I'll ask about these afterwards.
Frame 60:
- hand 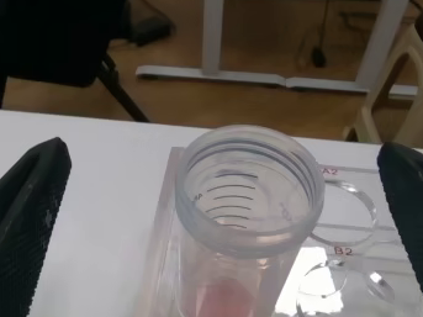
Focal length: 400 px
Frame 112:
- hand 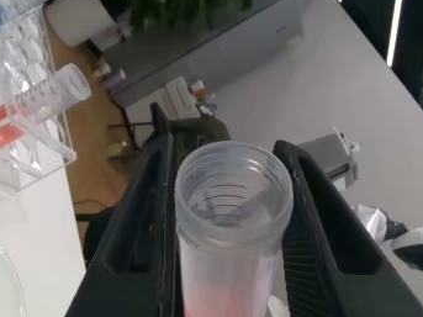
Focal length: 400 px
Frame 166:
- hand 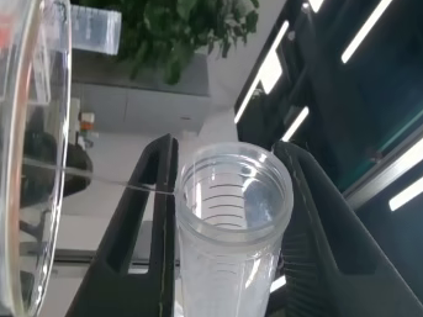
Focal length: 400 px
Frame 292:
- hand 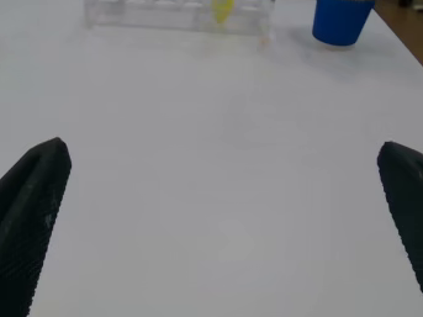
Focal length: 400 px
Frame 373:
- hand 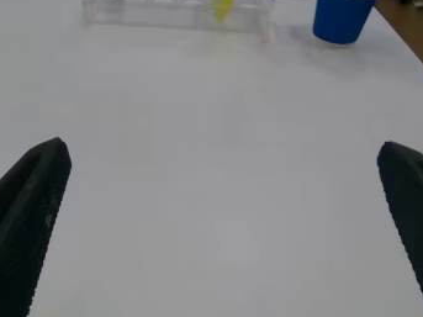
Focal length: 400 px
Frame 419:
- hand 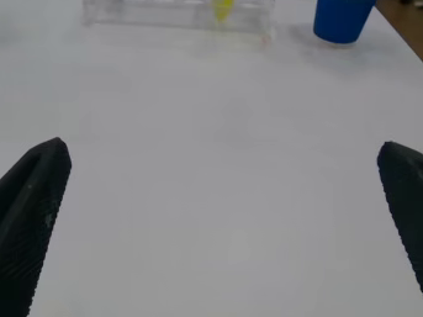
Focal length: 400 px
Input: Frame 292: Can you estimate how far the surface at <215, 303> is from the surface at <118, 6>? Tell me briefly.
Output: roughly 16.1 inches
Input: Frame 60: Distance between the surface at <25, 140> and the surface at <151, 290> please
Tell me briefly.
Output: Best guess: 5.5 inches.
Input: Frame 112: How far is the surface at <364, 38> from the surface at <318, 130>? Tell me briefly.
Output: It comes to 37.2 inches.
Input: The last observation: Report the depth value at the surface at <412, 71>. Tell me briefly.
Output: Approximately 19.4 inches.
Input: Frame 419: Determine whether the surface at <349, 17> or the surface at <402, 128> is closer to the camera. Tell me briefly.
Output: the surface at <402, 128>
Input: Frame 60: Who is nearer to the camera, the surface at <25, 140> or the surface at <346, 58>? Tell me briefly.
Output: The surface at <25, 140>.
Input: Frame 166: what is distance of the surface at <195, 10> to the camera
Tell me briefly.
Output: It's 113.8 inches away.
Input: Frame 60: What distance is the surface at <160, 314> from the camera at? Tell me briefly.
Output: It's 7.1 inches away.
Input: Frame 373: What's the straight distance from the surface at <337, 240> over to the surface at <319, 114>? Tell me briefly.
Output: About 6.2 inches, straight-line.
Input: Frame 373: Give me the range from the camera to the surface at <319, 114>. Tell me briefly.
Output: The depth is 16.0 inches.
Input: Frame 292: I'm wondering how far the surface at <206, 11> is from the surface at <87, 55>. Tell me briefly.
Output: It comes to 6.5 inches.
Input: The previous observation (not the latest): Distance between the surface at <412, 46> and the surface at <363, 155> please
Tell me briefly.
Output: About 90.0 inches, straight-line.
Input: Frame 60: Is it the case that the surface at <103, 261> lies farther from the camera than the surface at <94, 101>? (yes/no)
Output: No
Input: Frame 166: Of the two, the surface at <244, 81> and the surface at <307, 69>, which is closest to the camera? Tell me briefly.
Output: The surface at <244, 81>, it seems.
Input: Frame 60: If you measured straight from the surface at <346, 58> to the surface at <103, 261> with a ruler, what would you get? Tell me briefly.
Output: Close to 69.6 inches.
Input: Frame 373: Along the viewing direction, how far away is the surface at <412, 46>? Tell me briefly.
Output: Depth: 91.4 inches.
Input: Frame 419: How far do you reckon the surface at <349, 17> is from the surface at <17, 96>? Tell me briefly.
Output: My estimate is 15.3 inches.
